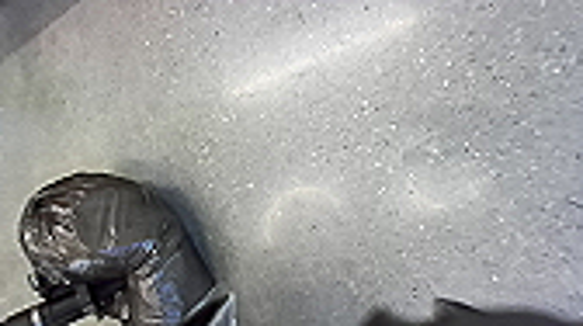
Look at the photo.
1. How far does the rounded trash bag seen at <91, 216> sit from the spot at <310, 147>, in cm?
36.6 cm
2. Report the depth value at the rounded trash bag seen at <91, 216>. I need it in cm.
50.1 cm
3. If I'm looking through this camera, how far away is the spot at <310, 147>, in cm?
48.8 cm
4. Quick one: how much further out is the spot at <199, 140> than the spot at <480, 182>, in cm?
19.2 cm
5. Tell me how far into the scene the spot at <144, 216> sits, measured from the camera. I need it in cm.
53.0 cm
